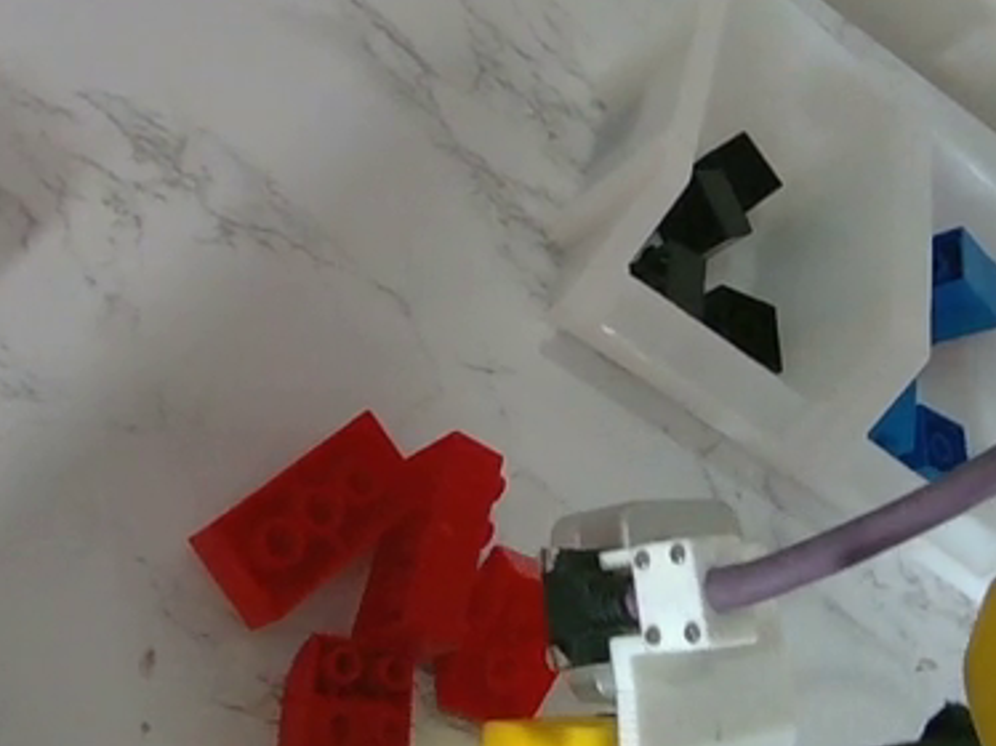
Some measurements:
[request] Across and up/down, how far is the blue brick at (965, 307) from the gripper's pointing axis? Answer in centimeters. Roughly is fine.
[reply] 23 centimeters to the right, then 16 centimeters down
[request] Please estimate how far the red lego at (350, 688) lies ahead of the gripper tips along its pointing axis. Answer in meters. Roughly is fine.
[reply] 0.13 meters
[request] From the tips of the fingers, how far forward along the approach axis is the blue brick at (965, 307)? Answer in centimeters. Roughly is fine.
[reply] 34 centimeters
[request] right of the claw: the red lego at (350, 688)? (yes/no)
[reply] No
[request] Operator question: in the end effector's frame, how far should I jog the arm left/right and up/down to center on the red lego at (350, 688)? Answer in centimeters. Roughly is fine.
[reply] 3 centimeters to the left, then 16 centimeters down
